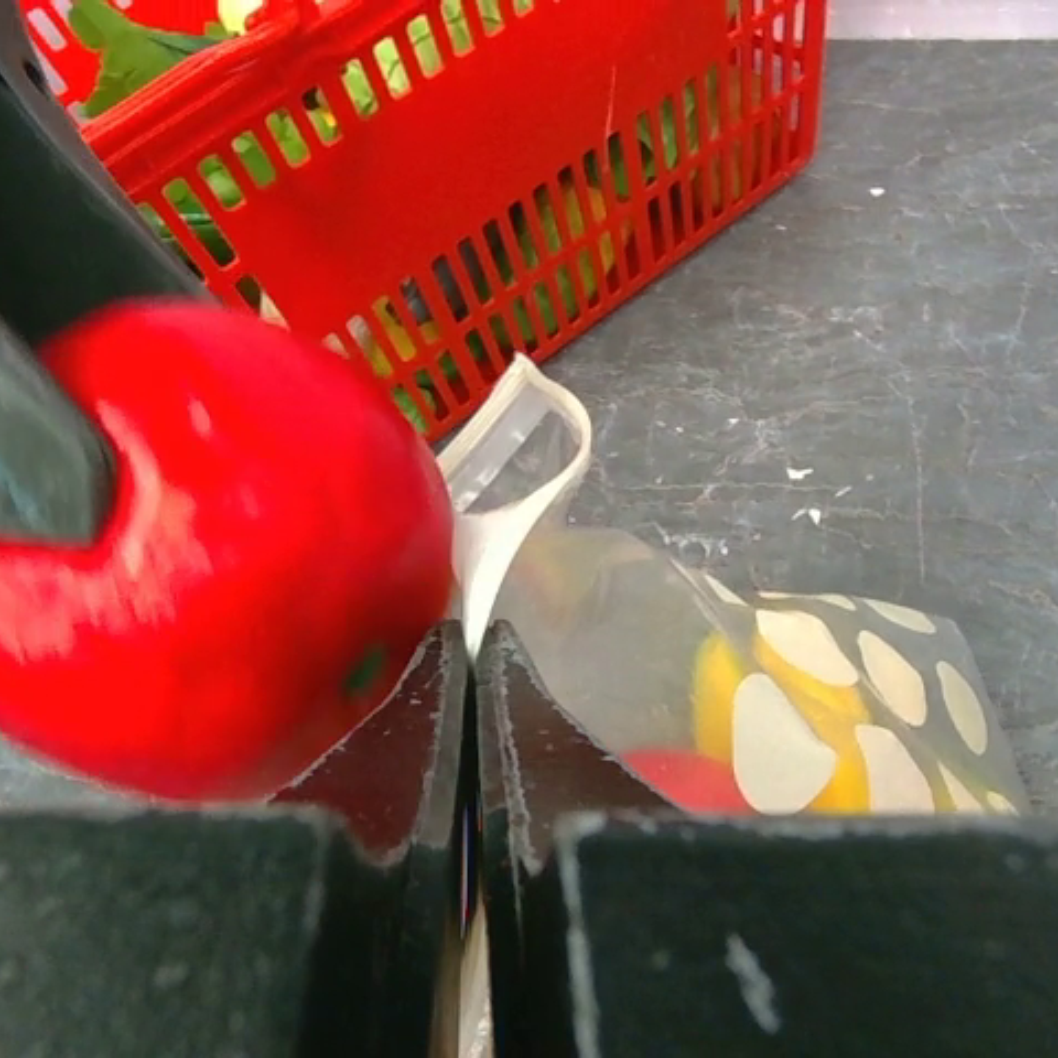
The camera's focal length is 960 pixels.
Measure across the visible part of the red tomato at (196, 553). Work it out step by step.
Physical size ≈ 6.5 cm
Edge pixels: (59, 761), (330, 353)
Size in the image = √((330 − 59)² + (761 − 353)²) = 490 px
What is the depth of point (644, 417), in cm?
48.4
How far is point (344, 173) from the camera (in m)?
0.379
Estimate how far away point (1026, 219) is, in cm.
48.0
